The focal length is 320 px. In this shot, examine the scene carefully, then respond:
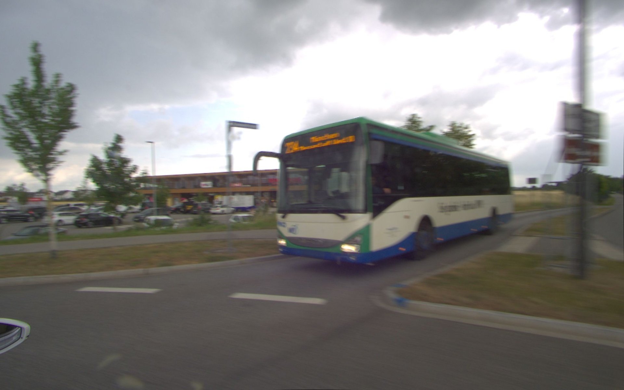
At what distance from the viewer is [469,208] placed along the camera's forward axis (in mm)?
9809

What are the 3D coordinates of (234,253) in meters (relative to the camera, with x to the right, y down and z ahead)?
(-2.14, 1.37, 8.74)

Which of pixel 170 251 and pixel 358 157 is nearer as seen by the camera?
pixel 358 157

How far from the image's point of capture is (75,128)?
862 cm

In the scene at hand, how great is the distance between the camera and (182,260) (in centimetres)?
794

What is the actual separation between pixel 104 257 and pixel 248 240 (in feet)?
14.6

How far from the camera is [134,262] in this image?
757 centimetres

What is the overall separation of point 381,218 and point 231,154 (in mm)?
4521

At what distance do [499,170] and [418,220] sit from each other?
24.8 ft

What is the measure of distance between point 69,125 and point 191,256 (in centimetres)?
454

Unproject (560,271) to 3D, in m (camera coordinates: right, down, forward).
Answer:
(4.61, 1.26, 5.94)

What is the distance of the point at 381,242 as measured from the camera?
6.20 m

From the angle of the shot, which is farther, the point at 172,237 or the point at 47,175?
the point at 172,237

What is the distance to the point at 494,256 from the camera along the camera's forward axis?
740cm

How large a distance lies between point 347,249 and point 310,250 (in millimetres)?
911

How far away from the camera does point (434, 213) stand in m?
7.98

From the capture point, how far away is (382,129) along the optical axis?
631cm

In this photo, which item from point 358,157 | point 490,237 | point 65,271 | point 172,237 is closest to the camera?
point 358,157

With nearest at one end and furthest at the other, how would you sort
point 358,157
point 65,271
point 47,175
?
point 358,157 → point 65,271 → point 47,175

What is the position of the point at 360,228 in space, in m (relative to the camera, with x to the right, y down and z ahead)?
(0.90, 0.50, 5.93)

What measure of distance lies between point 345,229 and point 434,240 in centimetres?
329

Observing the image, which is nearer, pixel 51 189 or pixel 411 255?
pixel 411 255

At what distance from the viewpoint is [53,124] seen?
787cm
